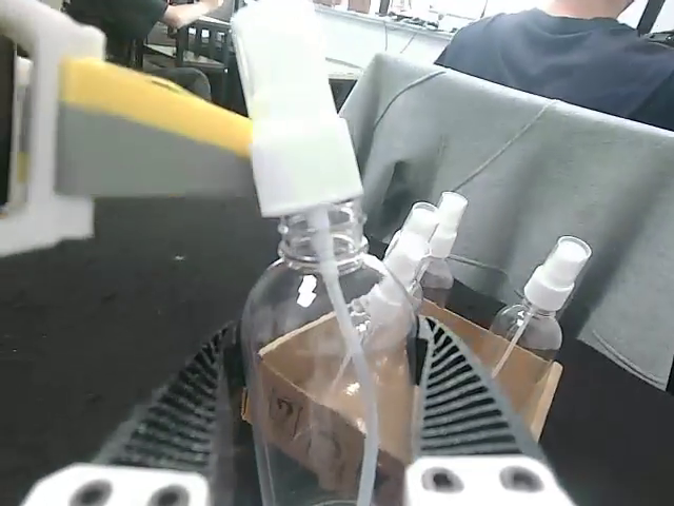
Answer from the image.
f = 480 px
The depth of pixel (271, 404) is 11.4 centimeters.
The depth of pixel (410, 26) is 220.3 centimeters.
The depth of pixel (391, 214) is 68.9 centimeters.
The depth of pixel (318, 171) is 9.6 centimeters.
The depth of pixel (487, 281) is 64.8 centimeters.
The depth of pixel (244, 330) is 11.7 centimeters.
